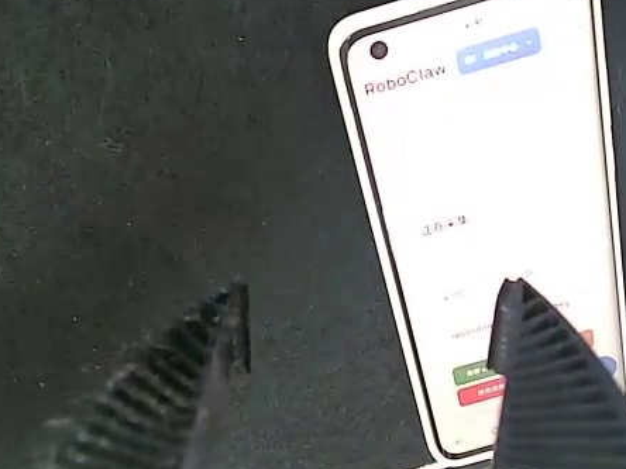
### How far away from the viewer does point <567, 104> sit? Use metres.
The camera is 0.181 m from point <567, 104>.

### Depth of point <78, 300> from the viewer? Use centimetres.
Point <78, 300> sits about 19.9 cm away.

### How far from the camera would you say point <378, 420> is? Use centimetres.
Roughly 22.6 cm.

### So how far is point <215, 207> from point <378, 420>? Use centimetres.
About 9.7 cm apart.

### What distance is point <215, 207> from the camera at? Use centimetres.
Estimated at 18.9 cm.

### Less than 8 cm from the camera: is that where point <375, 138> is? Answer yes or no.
no

